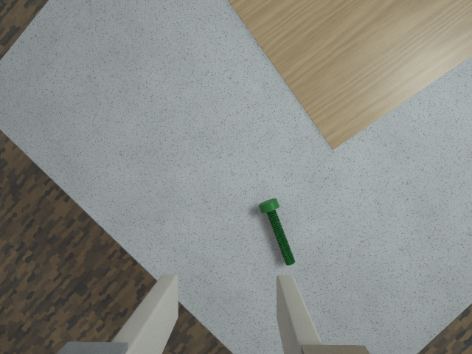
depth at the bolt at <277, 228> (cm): 32.2
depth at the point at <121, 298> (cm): 113.0
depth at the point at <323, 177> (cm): 33.2
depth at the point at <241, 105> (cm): 33.6
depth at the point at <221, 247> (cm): 34.5
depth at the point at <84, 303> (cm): 114.2
